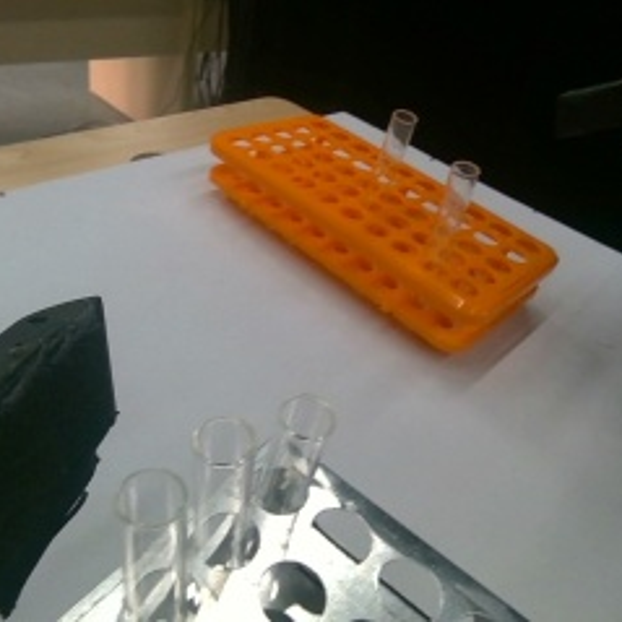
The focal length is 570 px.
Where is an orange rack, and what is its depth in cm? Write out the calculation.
Pixel: (295, 175)
Edges: (217, 135), (513, 309)
Size in pixels = √((513 − 217)² + (309 − 135)²) = 343 px
Real size ≈ 24.6 cm
Distance = focal length × real size ÷ size in pixels = 570 × 24.6 ÷ 343 = 40.9 cm
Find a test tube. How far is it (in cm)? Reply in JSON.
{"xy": [308, 415], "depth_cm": 15.2}
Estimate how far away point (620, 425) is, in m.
0.339
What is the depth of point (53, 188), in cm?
40.9
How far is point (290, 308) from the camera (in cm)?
36.0
